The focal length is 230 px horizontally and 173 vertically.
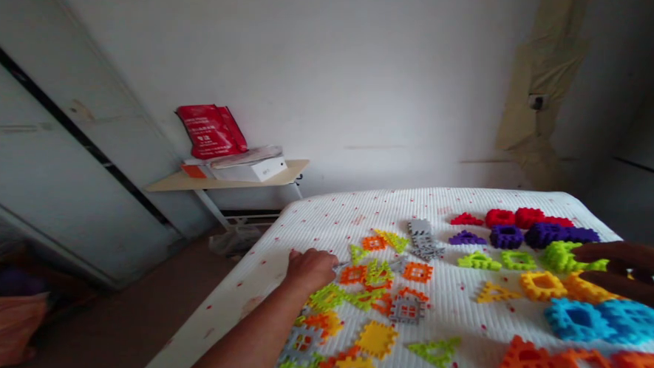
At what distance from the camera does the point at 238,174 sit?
1.324 metres

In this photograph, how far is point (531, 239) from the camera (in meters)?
0.386

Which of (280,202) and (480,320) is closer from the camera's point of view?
(480,320)

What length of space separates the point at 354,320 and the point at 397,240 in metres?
0.225

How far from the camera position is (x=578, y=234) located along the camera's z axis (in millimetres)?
339

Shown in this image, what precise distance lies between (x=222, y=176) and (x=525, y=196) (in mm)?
1352

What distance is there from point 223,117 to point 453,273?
1500mm

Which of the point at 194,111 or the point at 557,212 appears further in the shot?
the point at 194,111

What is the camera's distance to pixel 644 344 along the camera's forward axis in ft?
0.616

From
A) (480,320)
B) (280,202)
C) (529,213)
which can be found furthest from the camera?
(280,202)

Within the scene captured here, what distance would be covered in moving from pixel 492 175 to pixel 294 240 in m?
1.217

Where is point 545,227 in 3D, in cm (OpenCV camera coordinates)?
(43.3, 11.5, 36.6)

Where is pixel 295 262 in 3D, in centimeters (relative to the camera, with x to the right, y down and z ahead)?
(-5.2, 18.6, 42.1)

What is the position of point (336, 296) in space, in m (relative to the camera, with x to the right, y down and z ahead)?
(0.017, 0.258, 0.388)

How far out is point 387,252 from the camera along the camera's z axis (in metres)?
0.473

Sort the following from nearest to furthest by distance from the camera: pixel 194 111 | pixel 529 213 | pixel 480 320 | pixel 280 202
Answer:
1. pixel 480 320
2. pixel 529 213
3. pixel 194 111
4. pixel 280 202

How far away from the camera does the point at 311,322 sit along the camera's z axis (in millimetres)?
351

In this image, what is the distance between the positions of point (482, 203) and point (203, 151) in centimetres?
142.5

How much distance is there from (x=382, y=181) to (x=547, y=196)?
102.0cm

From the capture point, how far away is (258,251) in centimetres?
58.4

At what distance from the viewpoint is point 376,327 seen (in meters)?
0.320

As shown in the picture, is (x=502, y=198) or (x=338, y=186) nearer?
(x=502, y=198)

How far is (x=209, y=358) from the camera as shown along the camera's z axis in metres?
0.258
